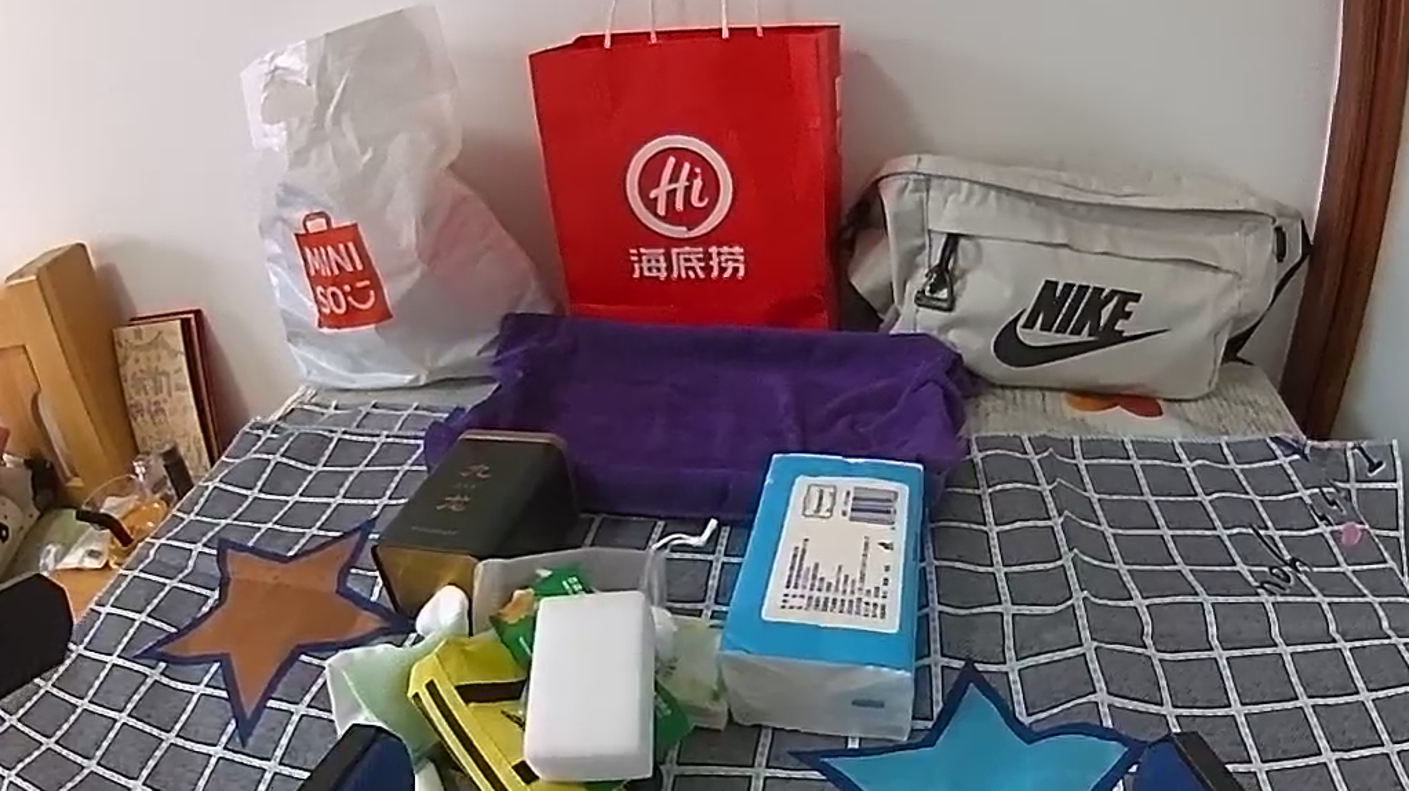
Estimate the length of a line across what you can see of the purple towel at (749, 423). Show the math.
Physical size ≈ 35.8 cm
Edge pixels: (466, 409), (961, 434)
Size in the image = √((961 - 466)² + (434 - 409)²) = 496 px
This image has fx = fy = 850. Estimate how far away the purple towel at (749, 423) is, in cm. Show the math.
Depth = focal length × physical size / size in the image = 850 × 35.8 / 496 = 61.4 cm
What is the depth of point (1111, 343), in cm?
63.6
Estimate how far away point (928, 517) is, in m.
0.540
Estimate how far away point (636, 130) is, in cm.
61.5
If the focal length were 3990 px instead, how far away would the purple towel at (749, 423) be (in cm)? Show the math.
Depth = focal length × physical size / size in the image = 3990 × 35.8 / 496 = 288.0 cm
